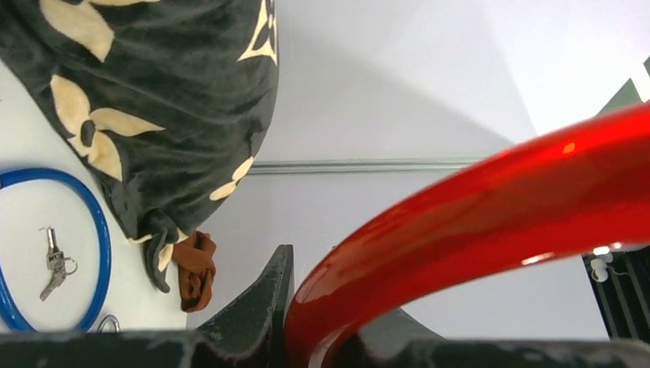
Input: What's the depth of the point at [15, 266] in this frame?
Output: Somewhere near 35.8 centimeters.
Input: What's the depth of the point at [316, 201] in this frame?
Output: Somewhere near 108.0 centimeters.
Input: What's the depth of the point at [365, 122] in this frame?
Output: Somewhere near 97.5 centimeters.
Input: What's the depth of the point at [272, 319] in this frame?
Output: Somewhere near 8.3 centimeters.
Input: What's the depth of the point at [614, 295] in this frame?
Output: Somewhere near 237.7 centimeters.
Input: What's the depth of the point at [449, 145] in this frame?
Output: Somewhere near 106.7 centimeters.
